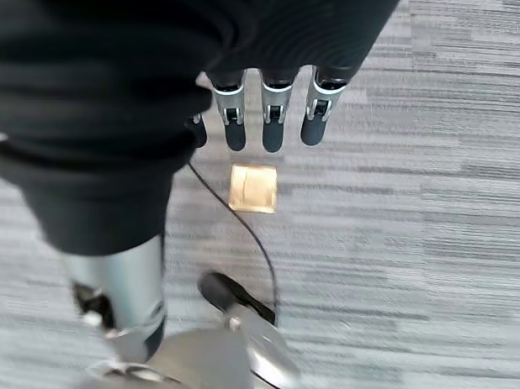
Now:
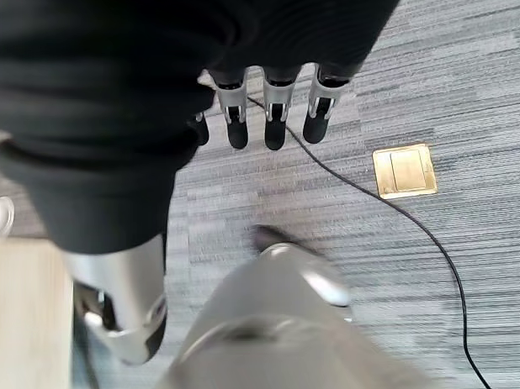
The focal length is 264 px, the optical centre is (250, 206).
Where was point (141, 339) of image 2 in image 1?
on the gripper
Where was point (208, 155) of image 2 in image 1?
hidden
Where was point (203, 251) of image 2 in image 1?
hidden
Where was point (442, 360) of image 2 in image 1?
hidden
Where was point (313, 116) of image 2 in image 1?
on the gripper
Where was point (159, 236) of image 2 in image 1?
on the gripper
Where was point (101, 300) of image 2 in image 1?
on the gripper
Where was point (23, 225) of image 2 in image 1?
out of view
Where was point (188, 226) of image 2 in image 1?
hidden
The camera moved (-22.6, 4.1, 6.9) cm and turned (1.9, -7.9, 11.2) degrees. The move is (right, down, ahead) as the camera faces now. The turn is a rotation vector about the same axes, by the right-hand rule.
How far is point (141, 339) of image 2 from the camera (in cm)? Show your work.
In image 1: it moves with the camera, so can't triangulate
Depth ≈ 8.2 cm
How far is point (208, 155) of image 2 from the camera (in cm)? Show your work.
In image 1: hidden, so can't triangulate
Depth ≈ 63.6 cm
